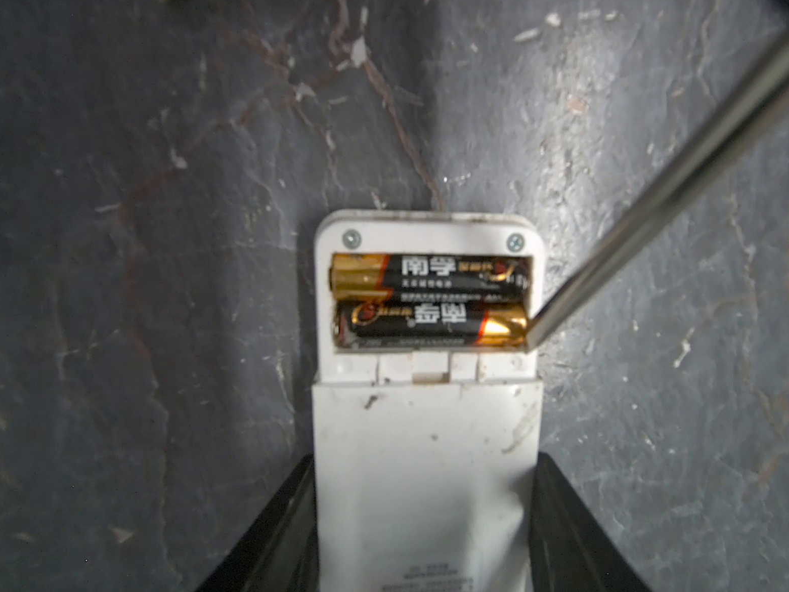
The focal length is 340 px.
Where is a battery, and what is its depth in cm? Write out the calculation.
Pixel: (446, 323)
Endpoints: (430, 302), (430, 347)
Apparent span = 347 - 302 = 45 px
Real span ~ 1.0 cm
Distance from the camera = focal length * real span / apparent span = 340 * 1.0 / 45 = 7.6 cm
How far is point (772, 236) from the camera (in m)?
0.10
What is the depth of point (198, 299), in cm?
8.5
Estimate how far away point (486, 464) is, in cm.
8.2
